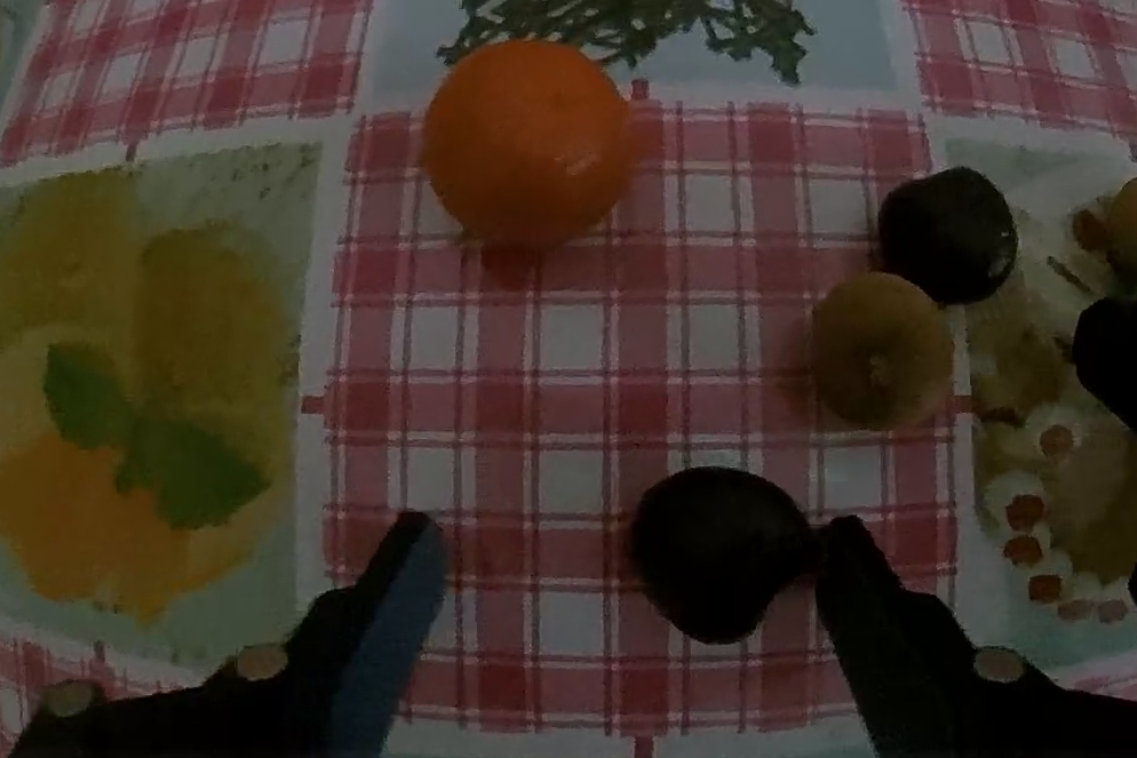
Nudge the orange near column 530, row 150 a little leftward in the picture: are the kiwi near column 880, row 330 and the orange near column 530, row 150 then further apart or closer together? Further apart
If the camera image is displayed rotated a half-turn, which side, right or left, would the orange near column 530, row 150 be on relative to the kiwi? Right
